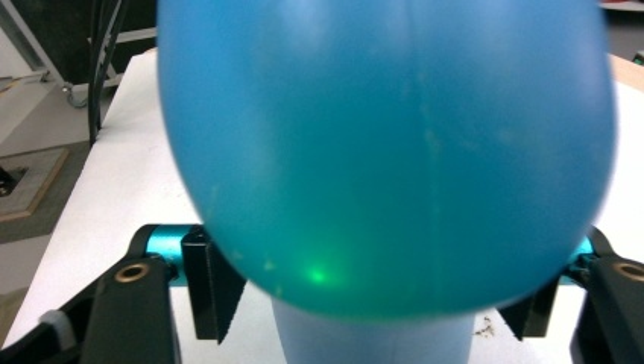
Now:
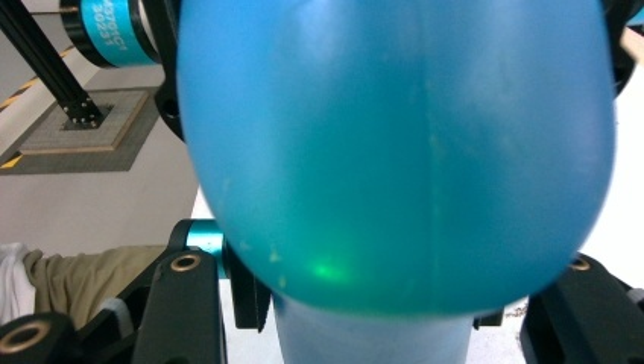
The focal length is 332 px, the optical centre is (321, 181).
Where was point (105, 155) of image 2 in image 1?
[20, 221]
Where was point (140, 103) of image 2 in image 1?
[60, 161]
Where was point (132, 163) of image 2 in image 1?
[55, 224]
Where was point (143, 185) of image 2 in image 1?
hidden
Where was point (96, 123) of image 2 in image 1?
[7, 190]
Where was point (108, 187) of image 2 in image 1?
[26, 255]
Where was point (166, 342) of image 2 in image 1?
on the gripper
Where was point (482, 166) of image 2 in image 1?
moved
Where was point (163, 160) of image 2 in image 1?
hidden
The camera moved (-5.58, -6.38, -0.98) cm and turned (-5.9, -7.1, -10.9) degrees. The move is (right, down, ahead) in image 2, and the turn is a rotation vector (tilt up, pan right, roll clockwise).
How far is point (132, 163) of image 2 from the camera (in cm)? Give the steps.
In image 1: (55, 224)
Lens distortion: small
With the camera's turn undone = (55, 224) rotated by (5.9, 7.1, 10.9) degrees = (117, 145)
Shift in y = 145 - 163 = -18 px
Pixels from centre = 145 - 181 = -36 px
Depth = (focal length * move down - pixels from centre * move ahead) / shift = (332 * (-6.38) - (-36) * (-0.98)) / (-18) = (-2118.16 - 35.28) / (-18) = -2153.44 / (-18) = 119.6 cm
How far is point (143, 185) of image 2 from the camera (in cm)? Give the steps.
In image 1: hidden, so can't triangulate
Depth by eye: about 112.0 cm
